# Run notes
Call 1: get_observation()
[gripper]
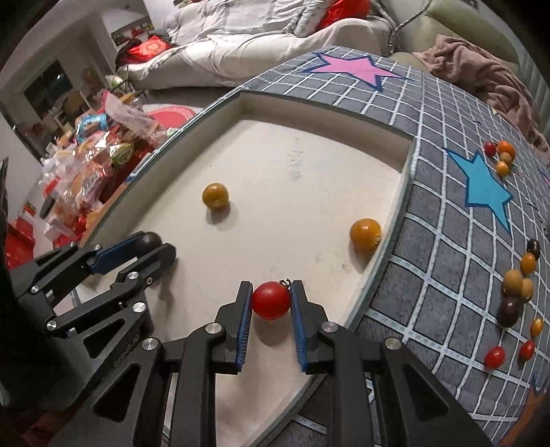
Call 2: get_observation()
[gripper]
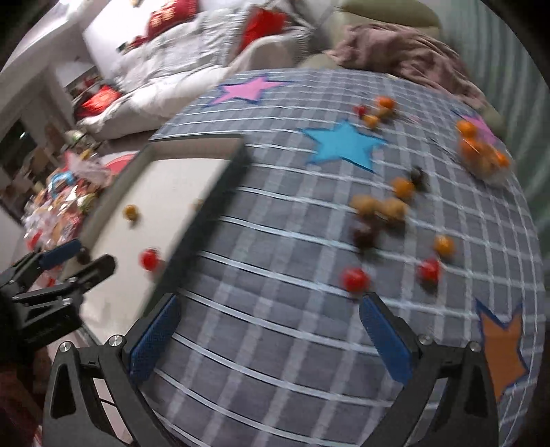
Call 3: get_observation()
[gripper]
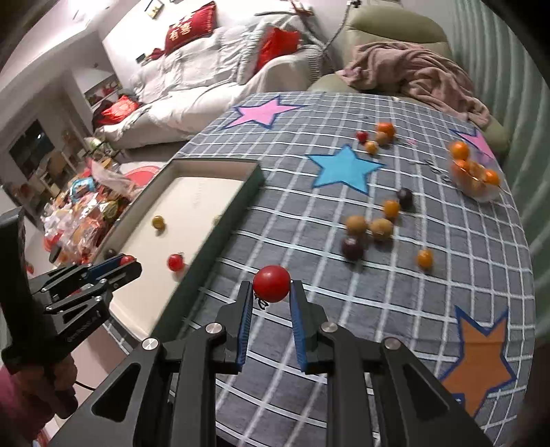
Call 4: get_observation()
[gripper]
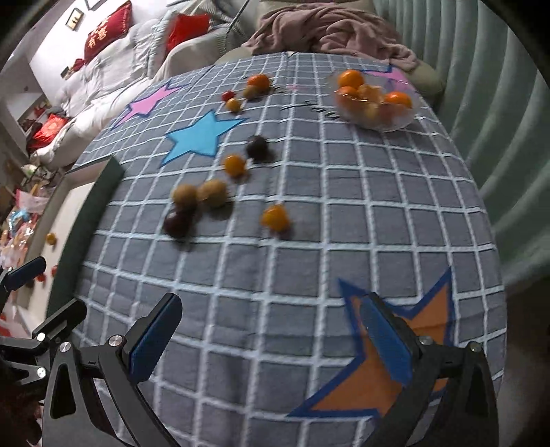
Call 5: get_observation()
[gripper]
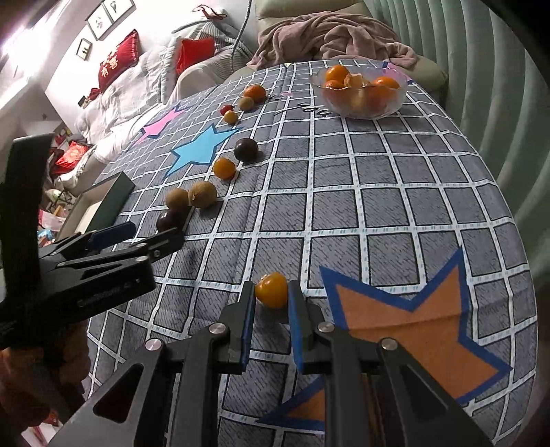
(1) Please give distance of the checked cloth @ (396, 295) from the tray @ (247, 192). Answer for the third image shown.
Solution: ~227mm
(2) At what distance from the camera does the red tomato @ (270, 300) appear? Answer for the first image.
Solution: Its depth is about 106mm.
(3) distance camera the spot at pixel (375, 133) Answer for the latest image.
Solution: About 189mm.
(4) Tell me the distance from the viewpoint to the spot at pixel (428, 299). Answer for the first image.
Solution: The spot at pixel (428, 299) sits about 115mm away.
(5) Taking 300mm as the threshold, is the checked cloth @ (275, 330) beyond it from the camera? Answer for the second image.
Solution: No.
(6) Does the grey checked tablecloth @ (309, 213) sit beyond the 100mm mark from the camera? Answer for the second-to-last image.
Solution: Yes.
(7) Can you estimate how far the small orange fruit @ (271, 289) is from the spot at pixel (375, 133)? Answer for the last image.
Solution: 195mm
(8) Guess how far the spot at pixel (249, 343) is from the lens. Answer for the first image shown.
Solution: Depth: 122mm.
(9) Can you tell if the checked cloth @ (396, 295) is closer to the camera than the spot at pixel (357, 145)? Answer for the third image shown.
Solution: Yes.
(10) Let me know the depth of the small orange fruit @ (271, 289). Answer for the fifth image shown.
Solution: It's roughly 111mm from the lens.
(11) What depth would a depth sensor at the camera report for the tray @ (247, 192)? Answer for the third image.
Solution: About 289mm from the camera.
